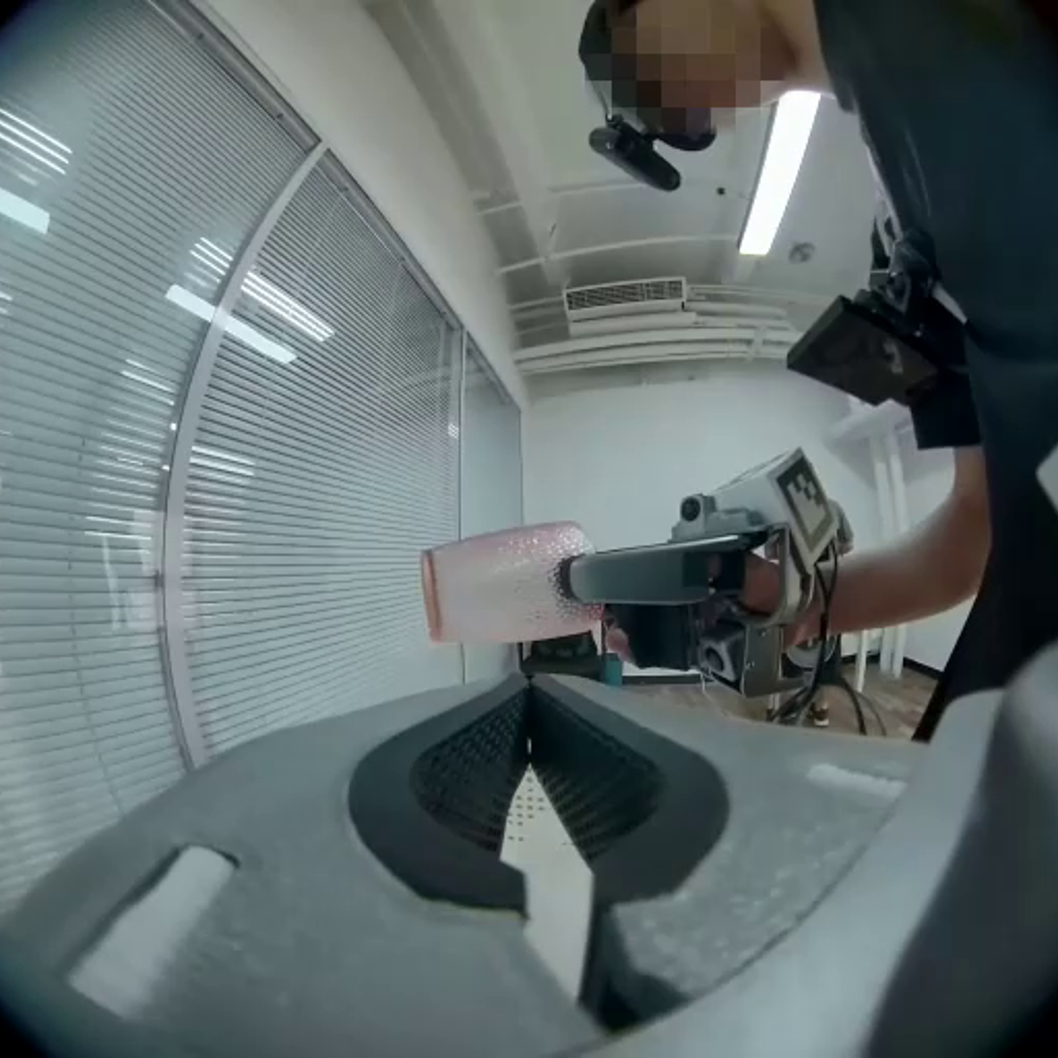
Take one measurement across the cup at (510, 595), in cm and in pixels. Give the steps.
Physical size ~ 6.1 cm
Endpoints: (500, 532), (518, 642)
Apparent size = sqrt((518 - 500)**2 + (642 - 532)**2) = 111 px
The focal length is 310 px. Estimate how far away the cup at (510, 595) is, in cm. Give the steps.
Distance = focal length * physical size / apparent size = 310 * 6.1 / 111 = 17.0 cm
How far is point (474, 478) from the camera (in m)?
1.62
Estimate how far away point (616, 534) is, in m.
2.46
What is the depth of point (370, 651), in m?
0.82
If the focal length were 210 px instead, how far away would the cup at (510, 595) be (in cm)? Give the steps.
Distance = focal length * physical size / apparent size = 210 * 6.1 / 111 = 11.5 cm
